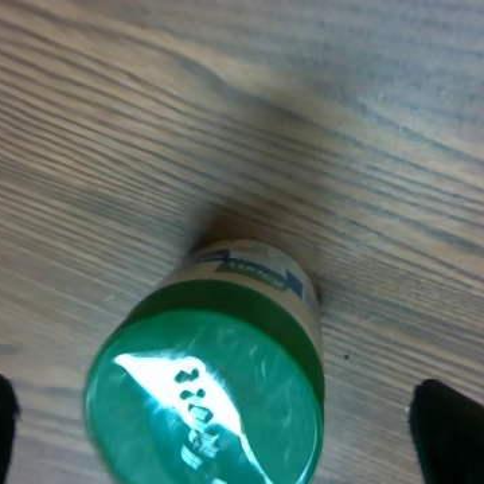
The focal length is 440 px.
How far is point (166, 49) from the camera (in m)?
0.178
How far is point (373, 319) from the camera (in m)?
0.187
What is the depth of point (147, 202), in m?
0.194
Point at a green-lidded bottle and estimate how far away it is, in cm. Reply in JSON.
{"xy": [205, 390], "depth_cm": 11.1}
